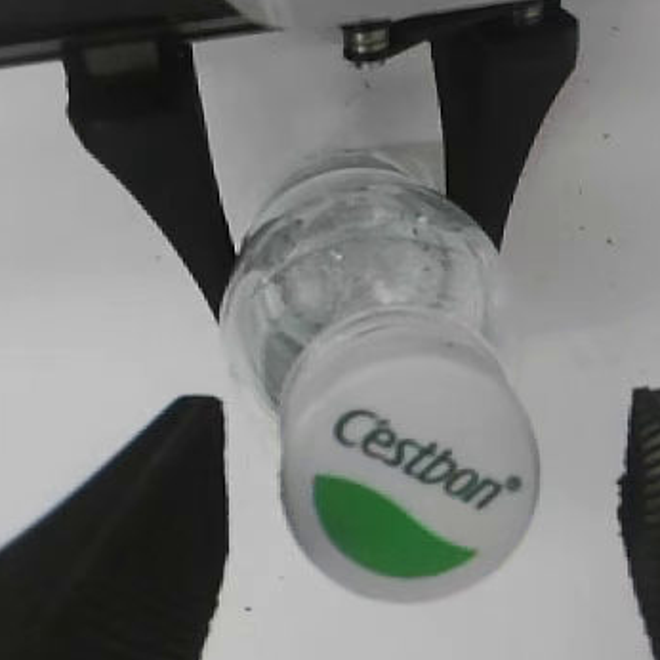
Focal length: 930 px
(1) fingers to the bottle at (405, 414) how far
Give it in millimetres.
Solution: 14 millimetres
